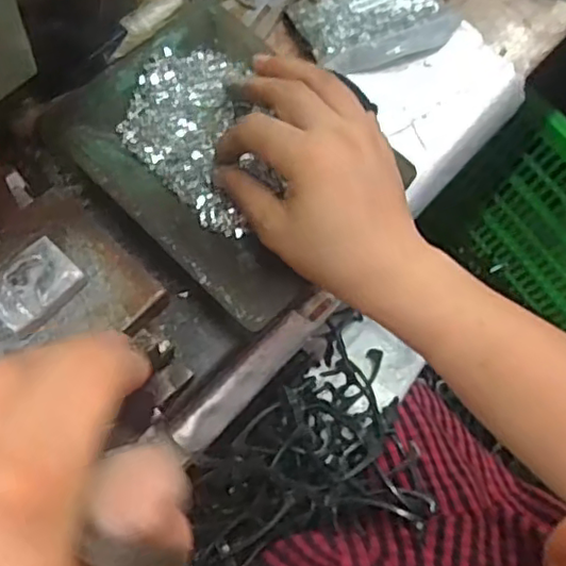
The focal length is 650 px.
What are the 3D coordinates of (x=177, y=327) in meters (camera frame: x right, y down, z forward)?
(-0.068, 0.027, 0.405)

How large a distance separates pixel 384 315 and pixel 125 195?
172 mm

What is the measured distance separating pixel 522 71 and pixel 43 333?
0.540 meters

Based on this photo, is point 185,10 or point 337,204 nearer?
point 337,204

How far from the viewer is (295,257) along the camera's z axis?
1.204 ft

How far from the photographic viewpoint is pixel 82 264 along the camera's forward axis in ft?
0.843

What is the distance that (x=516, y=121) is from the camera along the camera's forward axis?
1.529 m

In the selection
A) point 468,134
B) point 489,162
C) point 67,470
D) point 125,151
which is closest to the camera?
point 67,470

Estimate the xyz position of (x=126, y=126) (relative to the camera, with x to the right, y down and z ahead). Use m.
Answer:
(-0.106, -0.107, 0.424)

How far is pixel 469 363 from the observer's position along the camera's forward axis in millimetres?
361

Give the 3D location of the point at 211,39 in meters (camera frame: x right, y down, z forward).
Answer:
(-0.052, -0.174, 0.454)

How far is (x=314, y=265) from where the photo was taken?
362mm

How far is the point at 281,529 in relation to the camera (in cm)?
52.2

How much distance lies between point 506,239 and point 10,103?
157.2 cm

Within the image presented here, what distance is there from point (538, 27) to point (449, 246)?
4.332 ft

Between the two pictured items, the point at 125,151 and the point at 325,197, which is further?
the point at 125,151

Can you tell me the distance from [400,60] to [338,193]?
0.287 meters

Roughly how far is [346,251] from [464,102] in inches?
11.70

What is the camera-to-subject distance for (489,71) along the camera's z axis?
610 millimetres

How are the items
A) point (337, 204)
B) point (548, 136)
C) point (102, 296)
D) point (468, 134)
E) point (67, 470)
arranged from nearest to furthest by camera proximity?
point (67, 470)
point (102, 296)
point (337, 204)
point (468, 134)
point (548, 136)

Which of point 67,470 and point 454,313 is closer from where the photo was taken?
point 67,470

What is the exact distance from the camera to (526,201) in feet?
5.400

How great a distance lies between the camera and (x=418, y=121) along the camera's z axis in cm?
56.1
